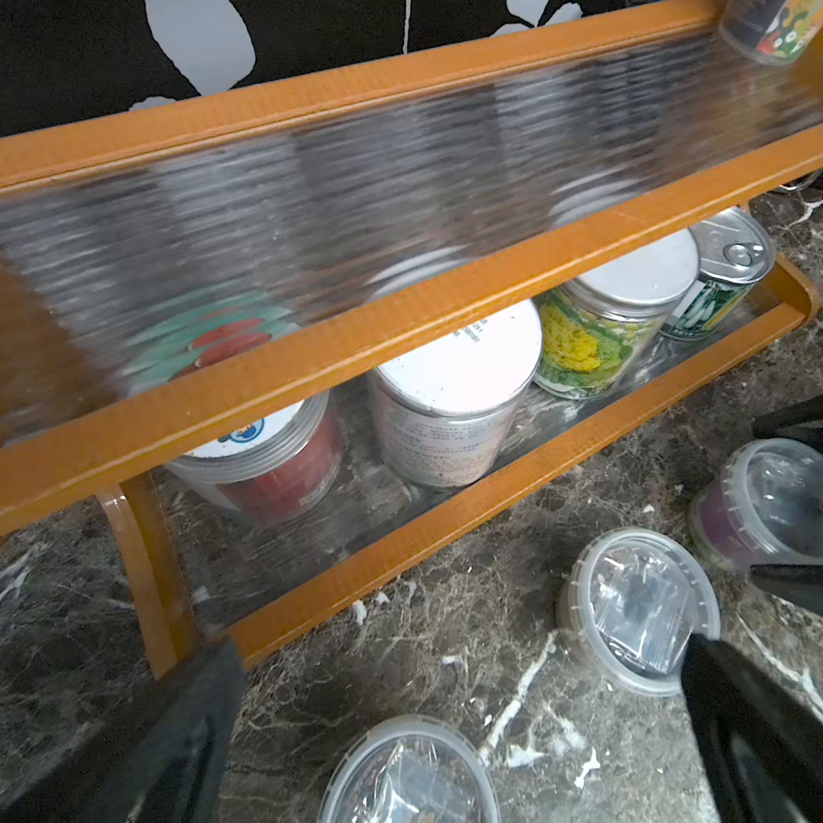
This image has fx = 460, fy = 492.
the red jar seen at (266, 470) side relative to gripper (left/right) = Left.
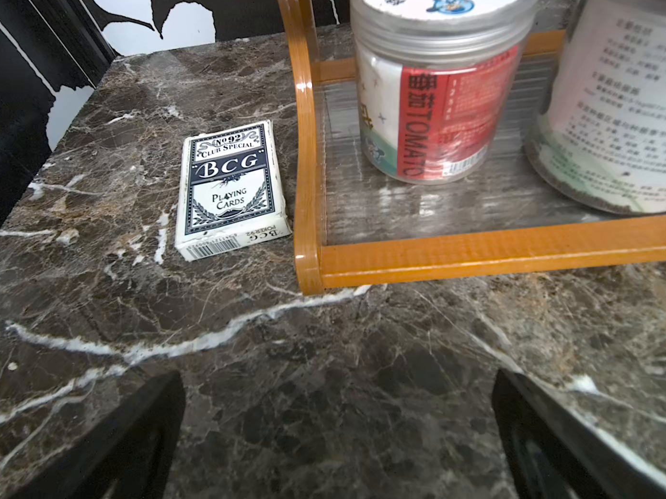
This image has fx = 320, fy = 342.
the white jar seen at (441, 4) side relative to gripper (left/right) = Right.
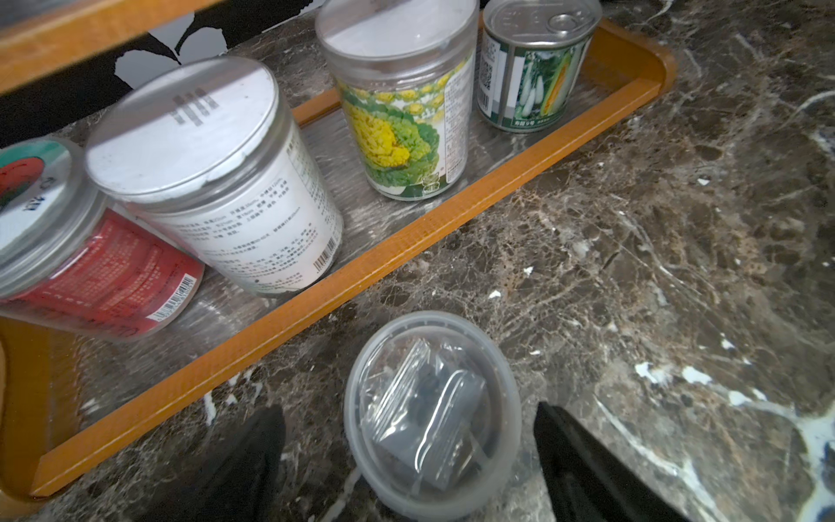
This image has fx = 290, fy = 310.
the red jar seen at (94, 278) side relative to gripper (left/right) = Left.
